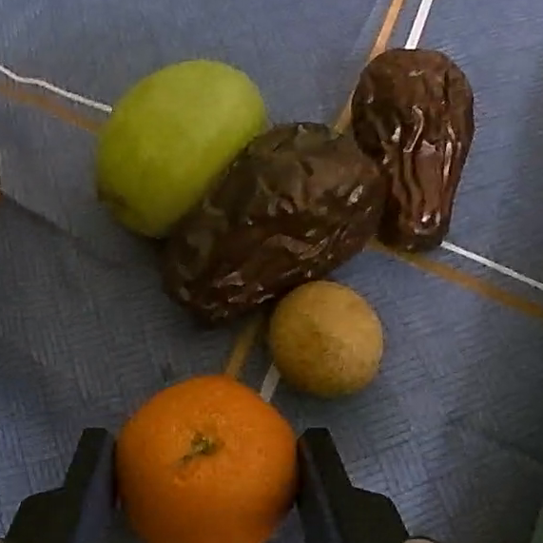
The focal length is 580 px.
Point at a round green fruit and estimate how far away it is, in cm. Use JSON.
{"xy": [173, 132], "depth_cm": 13.2}
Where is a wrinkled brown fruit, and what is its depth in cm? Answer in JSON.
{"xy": [411, 106], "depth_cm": 13.2}
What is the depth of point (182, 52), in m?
0.181
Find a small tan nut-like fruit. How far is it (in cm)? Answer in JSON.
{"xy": [326, 330], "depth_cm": 12.1}
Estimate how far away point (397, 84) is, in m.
0.135
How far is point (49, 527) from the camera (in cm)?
8.6
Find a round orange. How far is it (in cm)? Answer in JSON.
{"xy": [204, 463], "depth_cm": 10.4}
